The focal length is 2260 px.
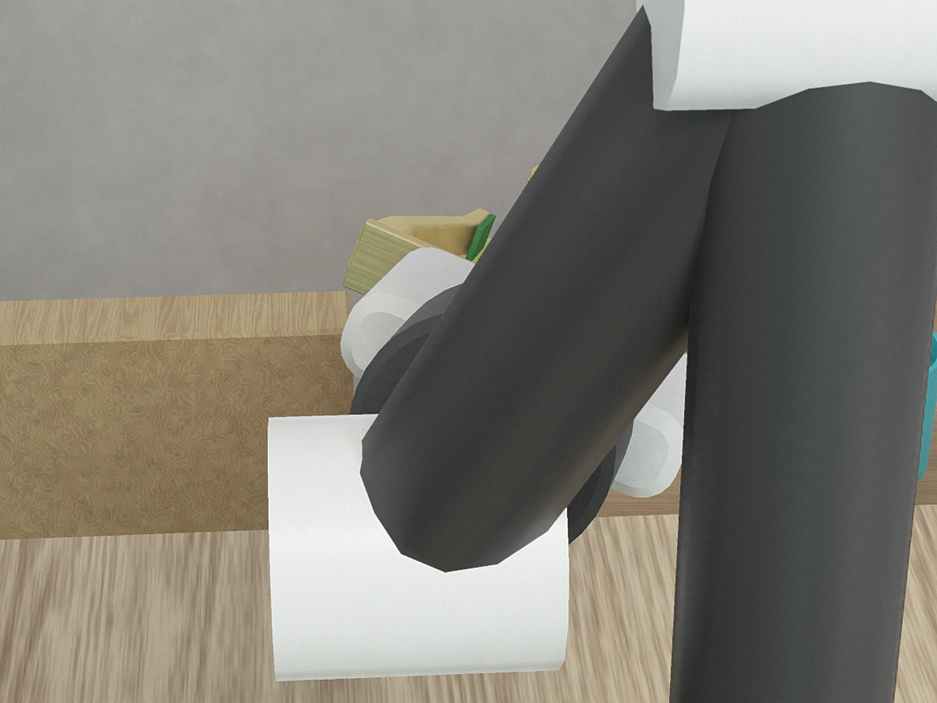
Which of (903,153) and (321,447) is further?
(321,447)

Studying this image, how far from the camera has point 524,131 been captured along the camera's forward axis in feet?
8.604

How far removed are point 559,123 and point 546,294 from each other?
7.282 ft

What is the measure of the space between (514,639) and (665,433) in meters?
0.130

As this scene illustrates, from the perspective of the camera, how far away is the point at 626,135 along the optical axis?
39.0 cm

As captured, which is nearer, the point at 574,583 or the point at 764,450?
the point at 764,450

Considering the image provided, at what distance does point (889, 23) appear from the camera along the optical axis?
35.4cm

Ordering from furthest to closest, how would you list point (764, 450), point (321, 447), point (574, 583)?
1. point (574, 583)
2. point (321, 447)
3. point (764, 450)

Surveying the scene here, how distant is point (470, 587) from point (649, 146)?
0.384 feet

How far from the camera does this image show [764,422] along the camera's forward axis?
1.295 ft

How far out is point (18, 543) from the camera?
1.165 metres

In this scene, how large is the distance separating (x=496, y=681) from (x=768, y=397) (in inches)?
27.70

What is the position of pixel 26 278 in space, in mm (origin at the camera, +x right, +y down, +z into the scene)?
(-532, -88, 2721)

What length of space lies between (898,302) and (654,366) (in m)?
0.055

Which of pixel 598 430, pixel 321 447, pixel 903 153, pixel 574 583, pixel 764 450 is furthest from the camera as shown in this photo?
pixel 574 583

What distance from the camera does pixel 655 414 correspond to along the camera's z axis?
590mm

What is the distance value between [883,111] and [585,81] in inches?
88.15

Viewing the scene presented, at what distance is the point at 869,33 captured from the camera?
0.355m

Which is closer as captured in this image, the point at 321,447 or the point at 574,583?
the point at 321,447

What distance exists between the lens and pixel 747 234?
382 mm

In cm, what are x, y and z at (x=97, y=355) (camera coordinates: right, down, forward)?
(-29.7, 0.3, 181.4)

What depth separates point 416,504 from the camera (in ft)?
1.491

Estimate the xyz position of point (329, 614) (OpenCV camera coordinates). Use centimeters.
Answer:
(-2.8, 5.4, 46.4)
